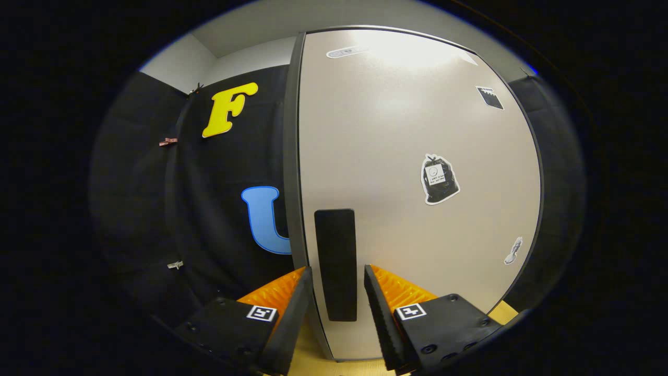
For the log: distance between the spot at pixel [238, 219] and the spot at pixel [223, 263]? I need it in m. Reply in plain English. The direct distance between the spot at pixel [238, 219] and the spot at pixel [223, 263] works out to 0.254 m.
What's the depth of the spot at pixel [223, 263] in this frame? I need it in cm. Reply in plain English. The spot at pixel [223, 263] has a depth from the camera of 56.7 cm.
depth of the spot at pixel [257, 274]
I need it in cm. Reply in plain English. In camera coordinates, the spot at pixel [257, 274] has a depth of 58.3 cm.
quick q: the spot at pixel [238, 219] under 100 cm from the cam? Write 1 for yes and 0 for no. 1
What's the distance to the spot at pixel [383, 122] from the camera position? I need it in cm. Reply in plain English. Seen from the camera, the spot at pixel [383, 122] lies at a depth of 15.0 cm.
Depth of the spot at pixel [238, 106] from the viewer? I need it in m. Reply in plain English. The depth of the spot at pixel [238, 106] is 0.596 m.
